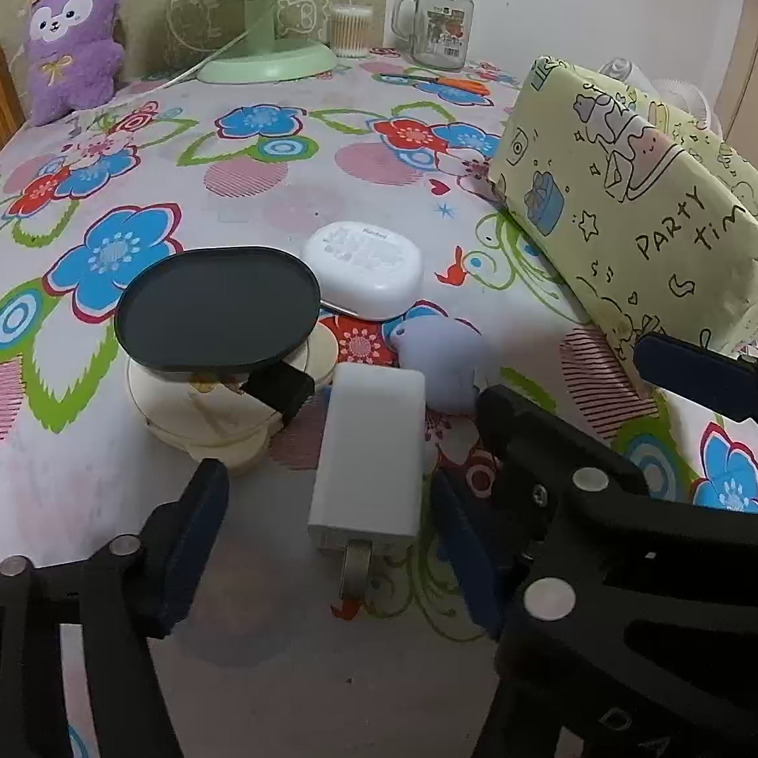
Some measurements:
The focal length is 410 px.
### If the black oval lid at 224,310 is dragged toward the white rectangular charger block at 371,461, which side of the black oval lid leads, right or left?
Right.

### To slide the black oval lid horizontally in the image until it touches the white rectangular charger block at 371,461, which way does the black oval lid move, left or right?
Right.

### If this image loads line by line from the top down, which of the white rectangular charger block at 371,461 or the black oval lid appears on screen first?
The black oval lid.

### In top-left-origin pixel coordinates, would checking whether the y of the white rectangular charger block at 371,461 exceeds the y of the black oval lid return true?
Yes.

